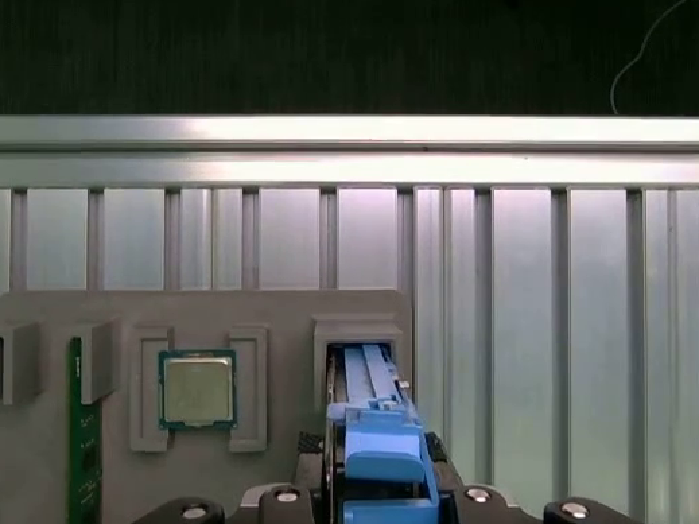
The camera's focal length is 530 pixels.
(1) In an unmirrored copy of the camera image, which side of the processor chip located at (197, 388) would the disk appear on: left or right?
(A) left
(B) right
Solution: B
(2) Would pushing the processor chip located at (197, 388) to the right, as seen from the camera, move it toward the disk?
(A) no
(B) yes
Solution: B
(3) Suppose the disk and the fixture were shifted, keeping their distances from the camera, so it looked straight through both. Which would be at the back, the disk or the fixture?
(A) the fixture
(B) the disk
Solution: A
